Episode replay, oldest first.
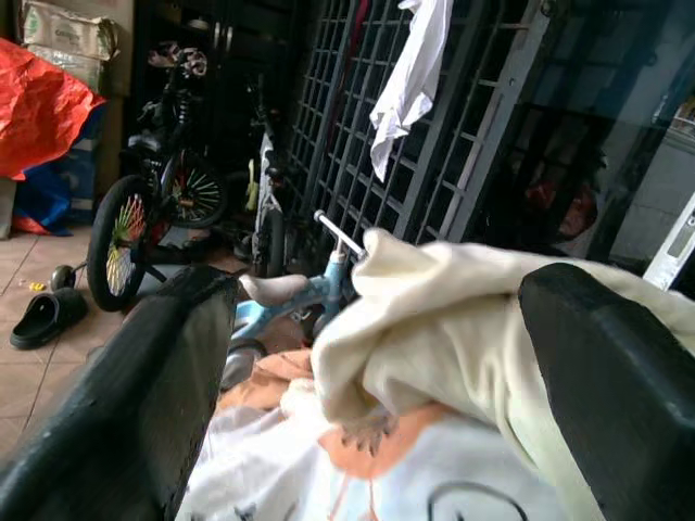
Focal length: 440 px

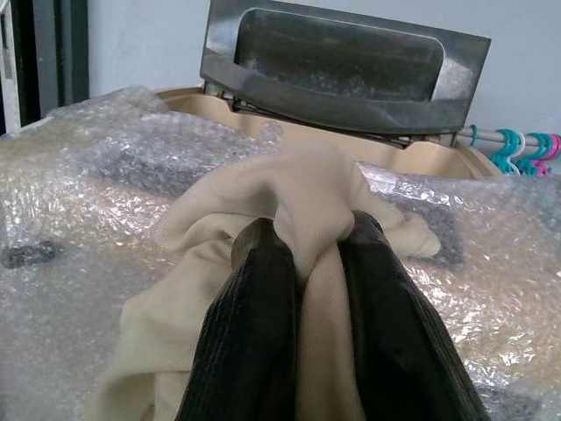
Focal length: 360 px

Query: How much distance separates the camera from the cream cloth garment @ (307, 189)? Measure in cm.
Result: 7.7 centimeters
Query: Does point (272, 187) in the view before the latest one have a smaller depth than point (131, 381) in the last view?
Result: no
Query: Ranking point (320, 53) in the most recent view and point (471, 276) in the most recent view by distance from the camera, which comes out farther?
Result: point (320, 53) in the most recent view
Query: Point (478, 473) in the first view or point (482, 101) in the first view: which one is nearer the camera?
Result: point (478, 473) in the first view
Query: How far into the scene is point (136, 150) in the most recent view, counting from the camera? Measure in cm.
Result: 28.3 centimeters
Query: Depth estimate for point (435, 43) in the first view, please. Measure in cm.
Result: 104.6 centimeters
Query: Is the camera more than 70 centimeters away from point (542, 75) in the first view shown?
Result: yes
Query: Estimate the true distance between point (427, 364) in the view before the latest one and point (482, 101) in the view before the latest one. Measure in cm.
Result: 97.9 centimeters
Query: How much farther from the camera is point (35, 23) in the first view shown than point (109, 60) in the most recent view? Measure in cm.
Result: 85.1 centimeters
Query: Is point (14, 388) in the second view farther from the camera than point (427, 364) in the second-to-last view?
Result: yes
